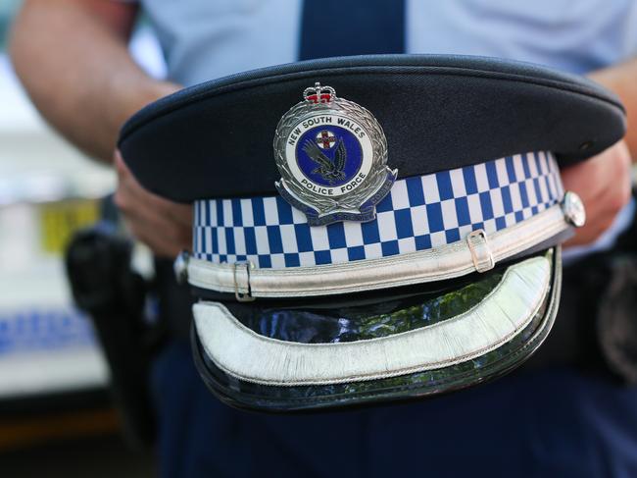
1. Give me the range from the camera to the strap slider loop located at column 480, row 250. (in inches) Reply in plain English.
Roughly 18.3 inches from the viewpoint.
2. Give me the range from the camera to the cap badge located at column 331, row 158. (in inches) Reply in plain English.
Roughly 17.7 inches from the viewpoint.
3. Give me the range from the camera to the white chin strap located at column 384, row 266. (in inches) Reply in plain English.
Roughly 18.1 inches from the viewpoint.
